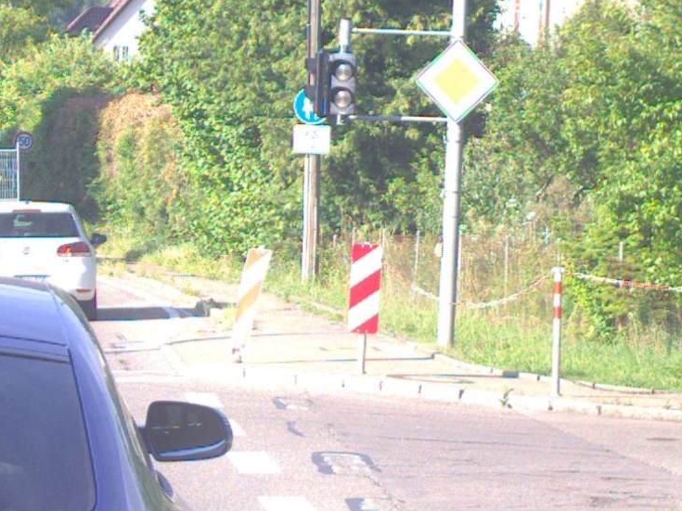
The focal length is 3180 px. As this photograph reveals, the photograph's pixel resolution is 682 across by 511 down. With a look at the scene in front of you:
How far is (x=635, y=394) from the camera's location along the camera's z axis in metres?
26.9

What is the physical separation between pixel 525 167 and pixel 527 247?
4.68 metres

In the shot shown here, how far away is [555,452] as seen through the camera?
21.1 meters

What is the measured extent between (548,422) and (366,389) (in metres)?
2.68

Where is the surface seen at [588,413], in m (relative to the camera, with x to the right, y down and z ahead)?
(1.97, 1.24, 25.46)

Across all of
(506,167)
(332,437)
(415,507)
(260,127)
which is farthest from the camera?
(260,127)

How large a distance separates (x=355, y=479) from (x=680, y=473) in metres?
2.99

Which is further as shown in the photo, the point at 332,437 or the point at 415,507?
the point at 332,437

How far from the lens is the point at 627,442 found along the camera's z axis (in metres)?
22.6

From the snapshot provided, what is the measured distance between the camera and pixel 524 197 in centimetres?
4532

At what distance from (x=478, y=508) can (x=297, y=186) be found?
39.5 metres

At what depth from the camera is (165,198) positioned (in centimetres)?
7251

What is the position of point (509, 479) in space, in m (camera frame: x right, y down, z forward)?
(0.99, 1.30, 18.68)

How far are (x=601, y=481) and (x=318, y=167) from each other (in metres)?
35.8

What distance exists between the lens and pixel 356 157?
2070 inches

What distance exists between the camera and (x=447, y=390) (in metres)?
25.9

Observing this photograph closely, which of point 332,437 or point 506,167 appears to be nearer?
point 332,437

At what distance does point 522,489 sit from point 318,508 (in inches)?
80.7

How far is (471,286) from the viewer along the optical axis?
44.0 m

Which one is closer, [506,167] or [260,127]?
[506,167]

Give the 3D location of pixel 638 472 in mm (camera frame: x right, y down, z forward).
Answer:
(1846, 1342, 19887)

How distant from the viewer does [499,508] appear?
16433 mm

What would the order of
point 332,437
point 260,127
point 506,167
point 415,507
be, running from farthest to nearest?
point 260,127
point 506,167
point 332,437
point 415,507
